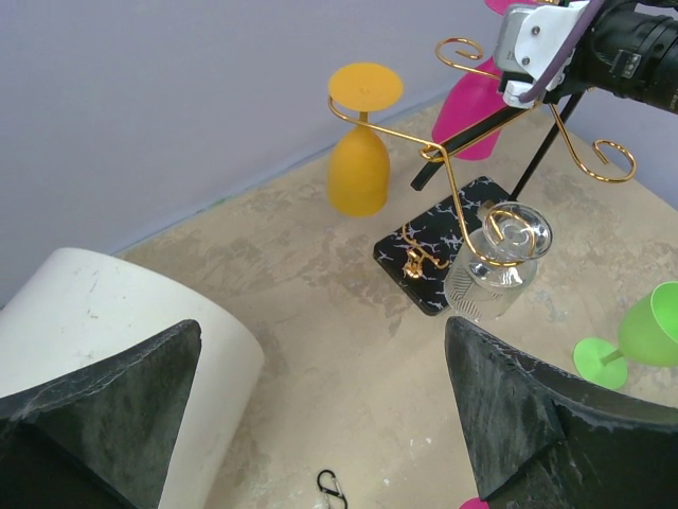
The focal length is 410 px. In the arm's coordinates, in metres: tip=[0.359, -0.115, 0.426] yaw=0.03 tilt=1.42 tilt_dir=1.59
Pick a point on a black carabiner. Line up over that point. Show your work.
Black carabiner: at (337, 493)
Spot straight below the gripper: (322, 470)
Error right in the image ≈ 0.018 m
Error up in the image ≈ -0.024 m
Image right, in the arm's axes = (cos(yaw), sin(yaw)) = (cos(0.03), sin(0.03)) = (1.000, 0.030)
Image up, in the arm's axes = (-sin(yaw), cos(yaw)) = (-0.030, 1.000)
Move = error right × image right + error up × image up = 0.018 × (1.000, 0.030) + (-0.024) × (-0.030, 1.000) = (0.019, -0.023) m
New position = tip + move = (0.359, -0.115) + (0.019, -0.023) = (0.378, -0.138) m
Length of the move = √(0.019² + (-0.023)²) = 0.030 m
Lined up to begin with (within 0.02 m)? 0.030 ≥ 0.02, so no
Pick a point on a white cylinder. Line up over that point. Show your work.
White cylinder: at (90, 304)
Spot straight below the gripper: (322, 470)
Error right in the image ≈ -0.179 m
Error up in the image ≈ 0.084 m
Image right, in the arm's axes = (cos(yaw), sin(yaw)) = (cos(0.03), sin(0.03)) = (1.000, 0.030)
Image up, in the arm's axes = (-sin(yaw), cos(yaw)) = (-0.030, 1.000)
Move = error right × image right + error up × image up = -0.179 × (1.000, 0.030) + 0.084 × (-0.030, 1.000) = (-0.182, 0.079) m
New position = tip + move = (0.359, -0.115) + (-0.182, 0.079) = (0.177, -0.036) m
Length of the move = √((-0.182)² + 0.079²) = 0.198 m
Lined up to begin with (within 0.02 m)? 0.198 ≥ 0.02, so no
